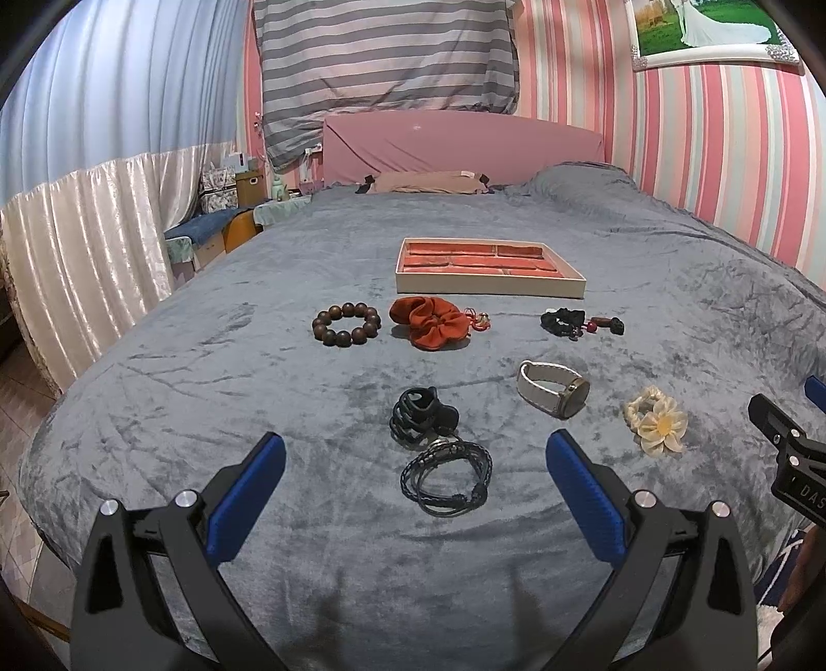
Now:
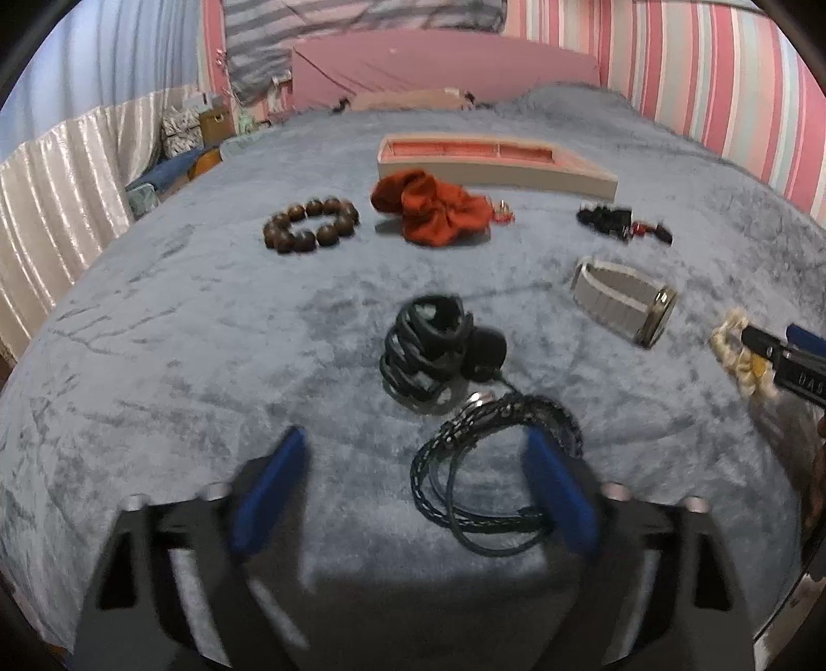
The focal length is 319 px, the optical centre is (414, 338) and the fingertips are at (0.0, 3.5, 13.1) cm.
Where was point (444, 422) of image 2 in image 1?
[420, 454]
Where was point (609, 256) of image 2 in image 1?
[555, 353]
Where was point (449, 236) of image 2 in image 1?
[439, 343]
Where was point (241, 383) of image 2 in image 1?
[308, 427]
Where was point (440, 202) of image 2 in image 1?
[436, 317]
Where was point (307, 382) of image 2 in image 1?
[348, 430]
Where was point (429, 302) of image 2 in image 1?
[417, 391]
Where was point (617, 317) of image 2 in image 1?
[540, 399]
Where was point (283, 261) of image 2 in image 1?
[328, 351]
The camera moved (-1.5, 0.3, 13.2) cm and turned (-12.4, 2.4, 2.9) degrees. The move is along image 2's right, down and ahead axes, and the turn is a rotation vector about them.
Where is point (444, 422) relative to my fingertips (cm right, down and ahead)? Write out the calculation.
Match in image 1: (420, 454)
Lens distortion: too large to triangulate
Depth ≈ 13.7 cm
Right of the camera = (x - centre x) · depth / focal length = (444 - 414) · 13.7 / 319 = 1.3 cm
Down from the camera = (y - centre y) · depth / focal length = (422 - 338) · 13.7 / 319 = 3.6 cm
Offset = (right, down, depth) - fingertips = (1.3, 3.6, 13.7) - (0.0, 3.5, 13.1) = (1.3, 0.1, 0.6) cm
Would the fingertips close on that exact spot? maybe
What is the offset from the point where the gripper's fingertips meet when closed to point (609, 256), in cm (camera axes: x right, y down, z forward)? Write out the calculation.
Match in image 1: (555, 353)
Lens distortion: too large to triangulate
Depth ≈ 23.8 cm
Right of the camera ≈ 17.3 cm
Down from the camera ≈ -7.3 cm
Offset = (right, down, depth) - fingertips = (17.3, -7.3, 23.8) - (0.0, 3.5, 13.1) = (17.3, -10.8, 10.7) cm
Would the fingertips close on that exact spot? no
